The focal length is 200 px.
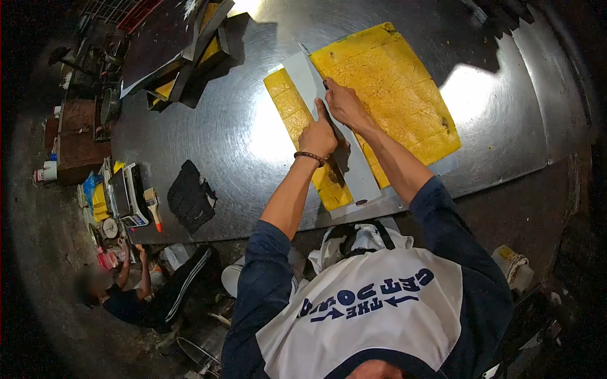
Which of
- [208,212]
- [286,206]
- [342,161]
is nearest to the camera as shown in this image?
[286,206]

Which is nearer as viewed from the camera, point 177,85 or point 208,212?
point 177,85

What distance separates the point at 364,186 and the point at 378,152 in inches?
4.84

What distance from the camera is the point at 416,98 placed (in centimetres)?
41.3

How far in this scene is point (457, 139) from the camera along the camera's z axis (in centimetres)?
40.5

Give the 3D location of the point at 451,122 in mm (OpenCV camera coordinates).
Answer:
(390, -181, 399)

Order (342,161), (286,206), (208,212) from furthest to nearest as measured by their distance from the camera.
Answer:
(208,212) → (342,161) → (286,206)

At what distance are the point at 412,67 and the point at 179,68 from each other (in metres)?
0.70

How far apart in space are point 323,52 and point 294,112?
199 millimetres

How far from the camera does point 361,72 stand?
16.93 inches

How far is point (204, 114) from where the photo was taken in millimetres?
578

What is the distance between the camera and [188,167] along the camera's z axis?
2.043 ft

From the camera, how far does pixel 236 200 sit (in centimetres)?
60.6

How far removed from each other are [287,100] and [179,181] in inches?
20.39

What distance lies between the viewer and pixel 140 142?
0.68m

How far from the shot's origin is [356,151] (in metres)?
0.45

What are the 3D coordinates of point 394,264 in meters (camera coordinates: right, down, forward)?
(0.150, 0.131, 0.295)

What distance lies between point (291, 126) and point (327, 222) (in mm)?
289

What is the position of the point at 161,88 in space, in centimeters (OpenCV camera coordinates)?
(-52.8, -36.2, 48.2)

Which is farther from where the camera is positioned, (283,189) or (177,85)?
(177,85)

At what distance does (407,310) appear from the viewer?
0.18 m

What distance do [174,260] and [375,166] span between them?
71.02 inches
